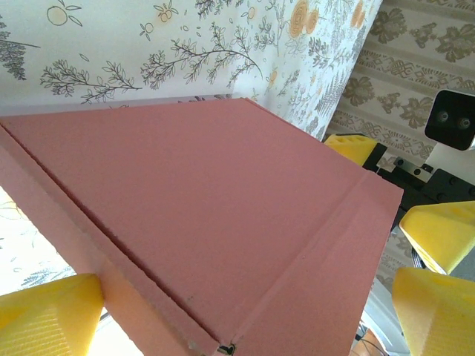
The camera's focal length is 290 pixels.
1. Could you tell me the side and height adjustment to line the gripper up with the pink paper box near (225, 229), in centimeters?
0.8 centimetres left / 0.5 centimetres up
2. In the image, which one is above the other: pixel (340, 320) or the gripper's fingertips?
the gripper's fingertips
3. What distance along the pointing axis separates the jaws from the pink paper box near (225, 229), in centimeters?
2.4 centimetres
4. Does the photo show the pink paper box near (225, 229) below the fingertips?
no
